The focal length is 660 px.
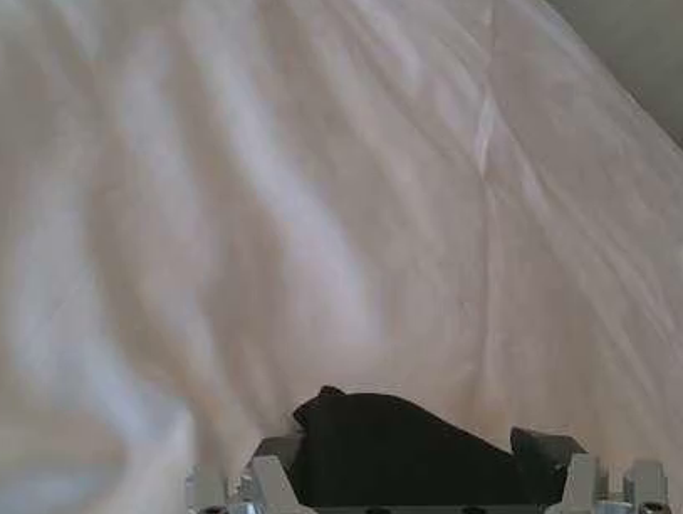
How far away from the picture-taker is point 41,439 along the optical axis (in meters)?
0.167

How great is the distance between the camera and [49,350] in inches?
7.33

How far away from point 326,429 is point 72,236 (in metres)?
0.104

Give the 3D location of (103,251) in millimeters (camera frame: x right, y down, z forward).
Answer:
(-78, -2, 222)

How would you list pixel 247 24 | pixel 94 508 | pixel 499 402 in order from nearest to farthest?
pixel 94 508, pixel 499 402, pixel 247 24

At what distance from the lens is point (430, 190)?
15.03 inches

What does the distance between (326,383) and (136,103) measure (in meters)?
0.141

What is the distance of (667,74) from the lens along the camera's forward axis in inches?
124.55

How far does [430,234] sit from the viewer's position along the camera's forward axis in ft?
1.132

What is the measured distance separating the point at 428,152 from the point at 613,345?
0.177 meters

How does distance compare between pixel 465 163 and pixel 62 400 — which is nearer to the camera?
pixel 62 400

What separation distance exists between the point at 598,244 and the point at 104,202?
0.422 meters

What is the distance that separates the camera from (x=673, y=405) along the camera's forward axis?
0.438 m

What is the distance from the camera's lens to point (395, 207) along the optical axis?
13.63 inches

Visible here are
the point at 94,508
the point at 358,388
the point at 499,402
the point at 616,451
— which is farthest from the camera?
the point at 616,451

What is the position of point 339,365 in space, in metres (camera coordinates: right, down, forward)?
(0.000, 0.042, 0.255)

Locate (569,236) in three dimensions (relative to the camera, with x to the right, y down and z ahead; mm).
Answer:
(176, -16, 502)

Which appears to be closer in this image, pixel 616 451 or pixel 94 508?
pixel 94 508

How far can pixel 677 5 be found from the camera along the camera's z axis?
299.4 centimetres

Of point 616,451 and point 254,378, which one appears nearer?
point 254,378

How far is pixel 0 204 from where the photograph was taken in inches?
8.18

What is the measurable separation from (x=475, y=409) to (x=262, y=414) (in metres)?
0.103

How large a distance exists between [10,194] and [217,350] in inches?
3.17
